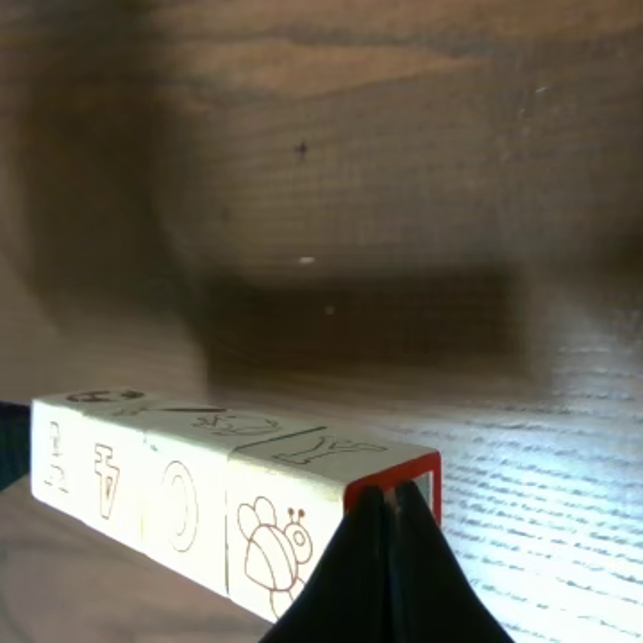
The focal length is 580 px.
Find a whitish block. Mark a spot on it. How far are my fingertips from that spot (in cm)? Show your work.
Where the fingertips would meet: at (372, 532), depth ≈ 9.5 cm
Whitish block: at (193, 431), depth ≈ 12.5 cm
Ahead = object depth - fingertip depth = 12.5 - 9.5 = 3.0 cm
Right of the fingertips ≈ -3.9 cm
Down from the fingertips ≈ -1.1 cm
Straight-line distance = √(ahead² + right² + down²) = √(3.0² + (-3.9)² + (-1.1)²) = 5.0 cm
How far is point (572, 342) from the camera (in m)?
0.15
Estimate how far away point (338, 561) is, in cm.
6.7
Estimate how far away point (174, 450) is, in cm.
12.1
